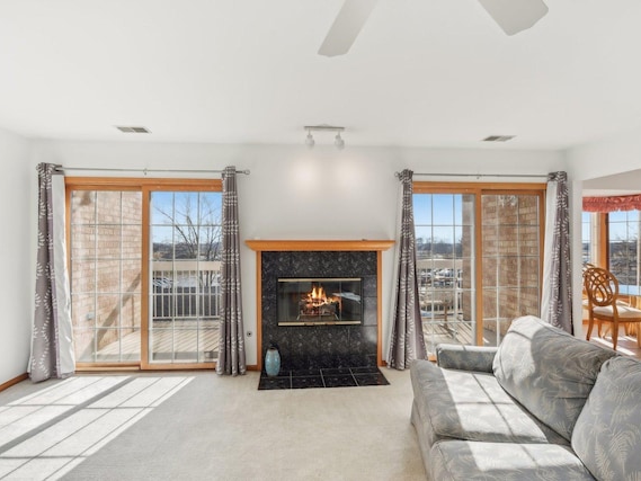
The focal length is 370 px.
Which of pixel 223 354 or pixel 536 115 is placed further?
pixel 223 354

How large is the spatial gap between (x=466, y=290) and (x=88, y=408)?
159 inches

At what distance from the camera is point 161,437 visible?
2642 millimetres

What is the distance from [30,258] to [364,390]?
146 inches

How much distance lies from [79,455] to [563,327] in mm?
4717

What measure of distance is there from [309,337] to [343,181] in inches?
70.5

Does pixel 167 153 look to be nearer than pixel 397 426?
No

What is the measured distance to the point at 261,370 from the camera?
3.98 meters

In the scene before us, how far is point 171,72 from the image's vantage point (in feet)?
7.73

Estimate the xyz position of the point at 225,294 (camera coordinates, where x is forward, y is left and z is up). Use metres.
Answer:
(3.89, 1.01, -0.58)

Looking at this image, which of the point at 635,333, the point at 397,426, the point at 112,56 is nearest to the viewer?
the point at 112,56

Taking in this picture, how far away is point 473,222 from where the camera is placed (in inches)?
173

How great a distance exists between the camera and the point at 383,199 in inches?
166

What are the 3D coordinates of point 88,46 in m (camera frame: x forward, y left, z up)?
(2.03, 1.30, 1.08)

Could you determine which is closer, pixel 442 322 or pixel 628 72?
pixel 628 72

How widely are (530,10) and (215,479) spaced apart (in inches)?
109

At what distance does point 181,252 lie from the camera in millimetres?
4099

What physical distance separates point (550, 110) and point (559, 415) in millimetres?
2359

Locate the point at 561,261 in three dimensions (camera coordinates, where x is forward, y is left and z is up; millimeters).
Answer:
(4216, -2734, -244)

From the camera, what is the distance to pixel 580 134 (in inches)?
147

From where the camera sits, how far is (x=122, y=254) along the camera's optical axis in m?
4.06

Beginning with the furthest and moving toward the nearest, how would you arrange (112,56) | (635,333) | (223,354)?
(635,333), (223,354), (112,56)

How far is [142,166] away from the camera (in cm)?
397
